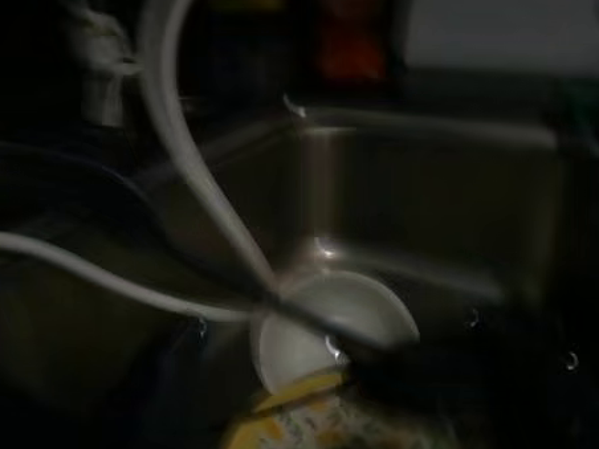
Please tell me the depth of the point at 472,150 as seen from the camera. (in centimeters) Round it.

~56 centimeters

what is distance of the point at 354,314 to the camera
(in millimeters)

~530 millimeters

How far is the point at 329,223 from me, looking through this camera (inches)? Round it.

~26 inches

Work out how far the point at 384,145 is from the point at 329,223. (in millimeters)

~121 millimeters

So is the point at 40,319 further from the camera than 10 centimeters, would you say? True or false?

True

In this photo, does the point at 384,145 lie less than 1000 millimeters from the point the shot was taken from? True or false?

True

